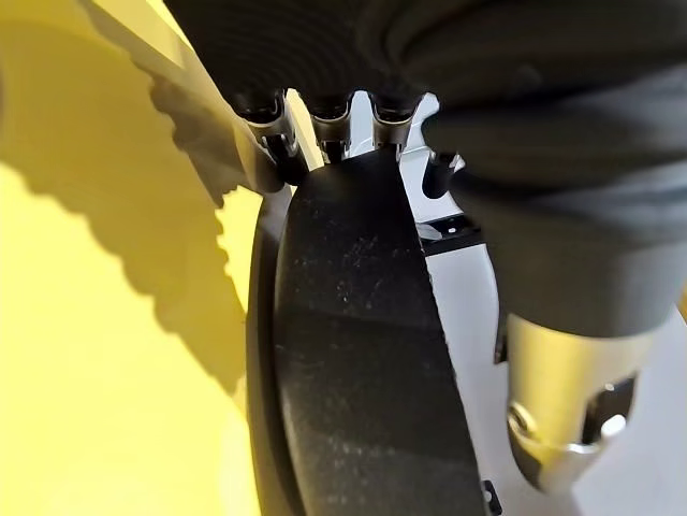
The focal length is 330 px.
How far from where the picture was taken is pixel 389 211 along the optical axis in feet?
0.36

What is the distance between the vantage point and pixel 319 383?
8.5 cm

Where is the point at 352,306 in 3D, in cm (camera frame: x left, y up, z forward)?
(0.0, -0.8, 9.4)

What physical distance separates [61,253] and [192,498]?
55mm

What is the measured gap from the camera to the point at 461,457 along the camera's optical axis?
7.1 centimetres

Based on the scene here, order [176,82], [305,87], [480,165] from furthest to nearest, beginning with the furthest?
[176,82], [305,87], [480,165]

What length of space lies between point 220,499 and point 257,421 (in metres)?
0.02

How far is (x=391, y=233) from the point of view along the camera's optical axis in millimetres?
105

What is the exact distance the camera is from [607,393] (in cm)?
7.0

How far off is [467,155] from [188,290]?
0.237ft

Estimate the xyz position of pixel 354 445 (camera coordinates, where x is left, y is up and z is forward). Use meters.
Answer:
(-0.001, -0.038, 0.076)

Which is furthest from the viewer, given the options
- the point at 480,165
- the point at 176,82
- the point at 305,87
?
the point at 176,82

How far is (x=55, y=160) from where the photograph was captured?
67 mm

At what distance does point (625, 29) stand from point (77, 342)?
0.306 ft

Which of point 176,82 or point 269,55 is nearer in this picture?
point 269,55

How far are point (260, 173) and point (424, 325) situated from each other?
0.305ft

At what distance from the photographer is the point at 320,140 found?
0.446 feet

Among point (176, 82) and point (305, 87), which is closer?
point (305, 87)

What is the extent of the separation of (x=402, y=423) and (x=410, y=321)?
2.5 centimetres

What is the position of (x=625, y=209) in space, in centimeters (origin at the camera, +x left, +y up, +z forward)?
(-4.1, 1.0, 5.1)

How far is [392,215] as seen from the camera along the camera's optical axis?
0.11 meters

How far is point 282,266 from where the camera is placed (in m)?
0.11

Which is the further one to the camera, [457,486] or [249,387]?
[249,387]
